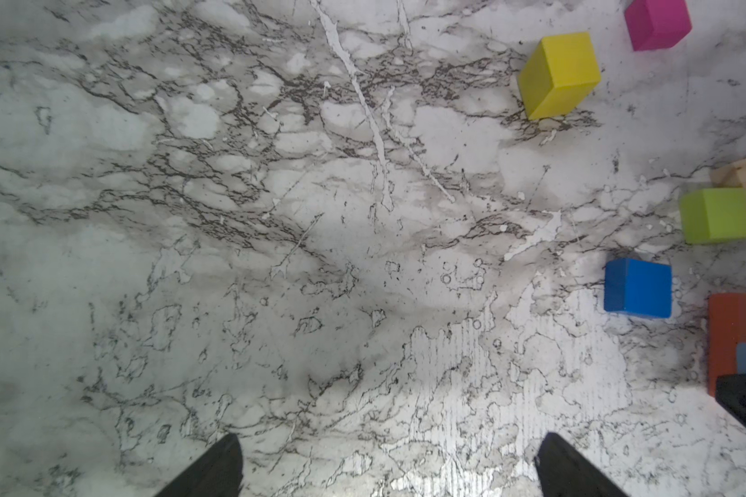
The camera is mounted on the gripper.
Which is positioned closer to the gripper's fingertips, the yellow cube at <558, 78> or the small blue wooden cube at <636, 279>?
the small blue wooden cube
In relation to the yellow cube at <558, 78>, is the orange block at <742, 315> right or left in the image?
right
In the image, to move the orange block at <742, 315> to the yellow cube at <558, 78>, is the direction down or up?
up
